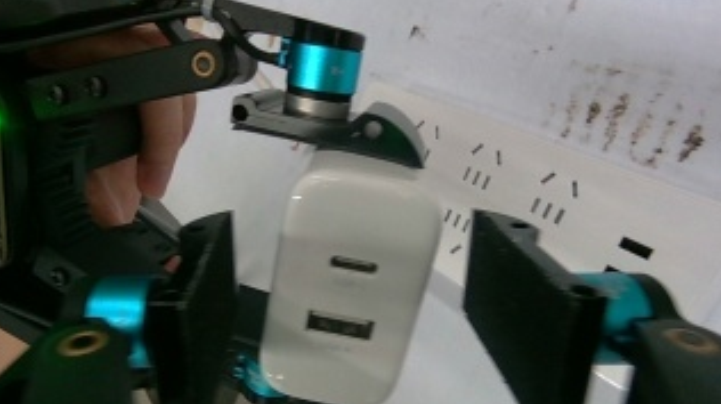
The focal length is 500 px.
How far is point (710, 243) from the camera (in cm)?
19.0
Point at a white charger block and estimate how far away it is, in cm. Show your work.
Location: (350, 297)
Edges: (277, 263), (421, 299)
Size in the image = √((421 − 277)² + (299 − 263)²) = 148 px
Actual size ≈ 3.5 cm
Distance from the camera = focal length × actual size ÷ size in the image = 500 × 3.5 ÷ 148 = 11.8 cm
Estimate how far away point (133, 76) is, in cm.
12.1
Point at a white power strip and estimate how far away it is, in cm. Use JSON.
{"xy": [619, 220], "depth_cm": 21.4}
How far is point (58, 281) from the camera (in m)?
0.141
